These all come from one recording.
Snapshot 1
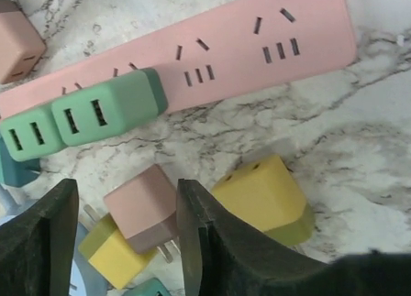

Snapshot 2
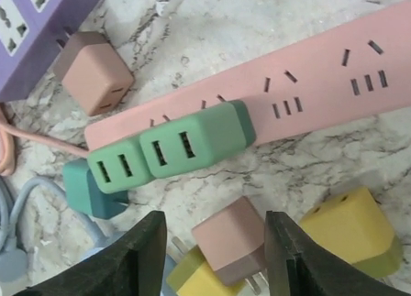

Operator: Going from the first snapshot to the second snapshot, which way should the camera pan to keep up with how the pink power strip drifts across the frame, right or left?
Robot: right
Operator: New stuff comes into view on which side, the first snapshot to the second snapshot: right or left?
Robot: left
